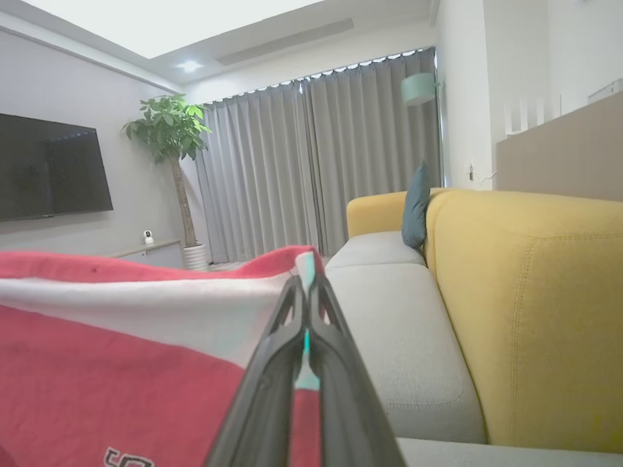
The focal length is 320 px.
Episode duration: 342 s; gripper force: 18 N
Which has the larger depth value, the teal cushion at x=415, y=205 or the garment at x=84, y=363? Format: JSON
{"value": "teal cushion"}

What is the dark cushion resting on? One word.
Sofa

The surface at x=193, y=237 is how far from the camera, in metres? Format: JSON
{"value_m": 3.72}

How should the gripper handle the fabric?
Pinch it gently but firmly and lift slowly so that it doesn't slip or snag.

How far off is the surface at x=268, y=133 from whoever took this picture, in metres? Format: JSON
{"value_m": 4.01}

How far from the camera would you say the surface at x=164, y=62 is, in metres? Format: JSON
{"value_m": 3.60}

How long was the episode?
The episode lasted 342 s.

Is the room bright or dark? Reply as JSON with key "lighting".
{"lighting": "bright"}

